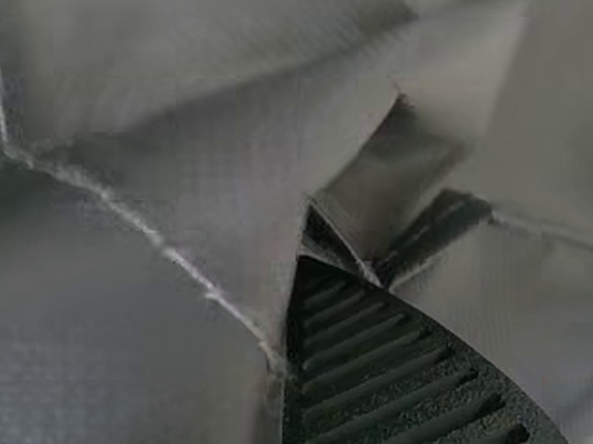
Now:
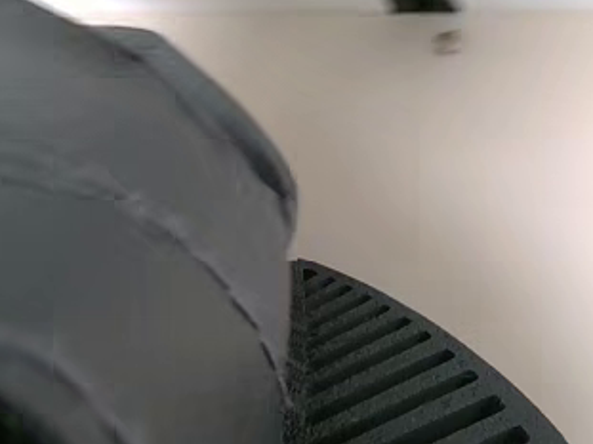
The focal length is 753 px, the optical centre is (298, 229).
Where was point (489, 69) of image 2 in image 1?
out of view
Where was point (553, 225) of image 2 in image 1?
out of view
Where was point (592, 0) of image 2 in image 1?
out of view
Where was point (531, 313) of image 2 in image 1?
out of view
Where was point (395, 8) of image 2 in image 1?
out of view
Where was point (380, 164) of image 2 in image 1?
out of view
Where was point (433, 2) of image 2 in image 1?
out of view
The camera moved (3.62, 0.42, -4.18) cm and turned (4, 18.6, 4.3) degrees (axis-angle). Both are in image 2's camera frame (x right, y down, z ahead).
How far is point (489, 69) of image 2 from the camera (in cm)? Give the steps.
In image 1: out of view, so can't triangulate
Depth by eye ≈ 40.5 cm
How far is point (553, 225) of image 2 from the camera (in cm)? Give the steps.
In image 1: out of view, so can't triangulate
Depth by eye ≈ 37.2 cm
